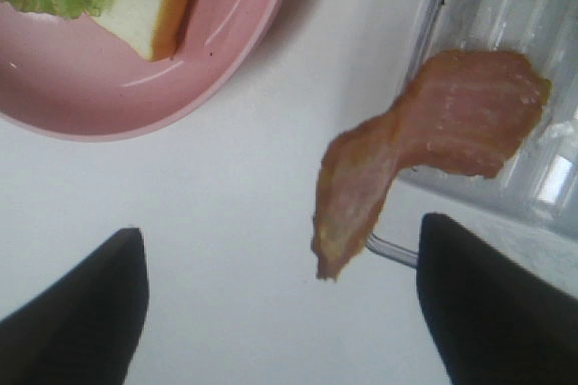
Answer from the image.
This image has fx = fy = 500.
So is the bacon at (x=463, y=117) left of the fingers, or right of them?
right
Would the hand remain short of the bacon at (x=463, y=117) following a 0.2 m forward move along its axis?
No.
